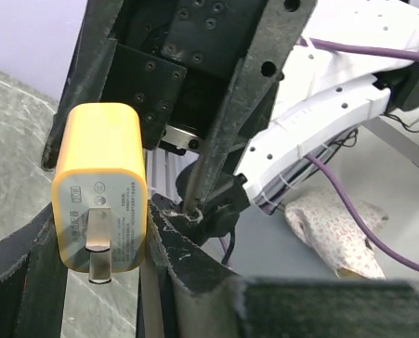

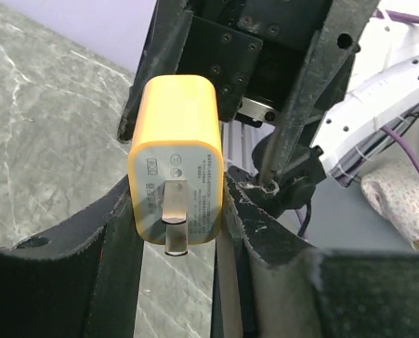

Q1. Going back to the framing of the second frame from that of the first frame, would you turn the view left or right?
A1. left

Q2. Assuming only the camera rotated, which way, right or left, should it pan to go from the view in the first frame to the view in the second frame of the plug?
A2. left

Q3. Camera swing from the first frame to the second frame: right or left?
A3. left

